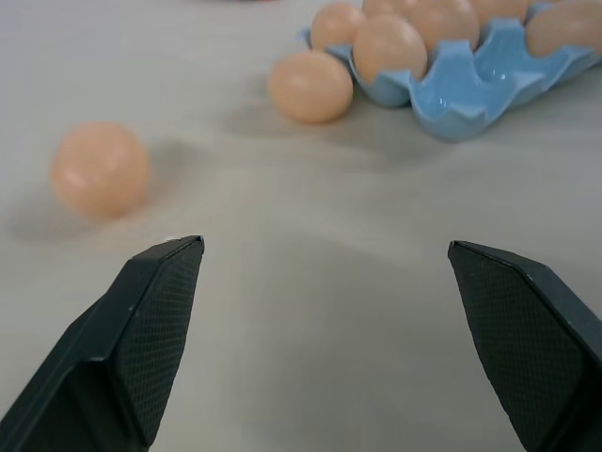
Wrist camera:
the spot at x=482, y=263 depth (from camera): 88 mm
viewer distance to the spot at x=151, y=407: 68 mm
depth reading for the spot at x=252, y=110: 247 mm
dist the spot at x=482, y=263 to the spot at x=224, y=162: 155 mm
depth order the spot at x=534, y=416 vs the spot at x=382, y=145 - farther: the spot at x=382, y=145
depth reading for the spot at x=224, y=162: 208 mm
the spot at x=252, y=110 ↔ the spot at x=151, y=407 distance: 211 mm
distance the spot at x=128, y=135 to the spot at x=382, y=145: 132 mm
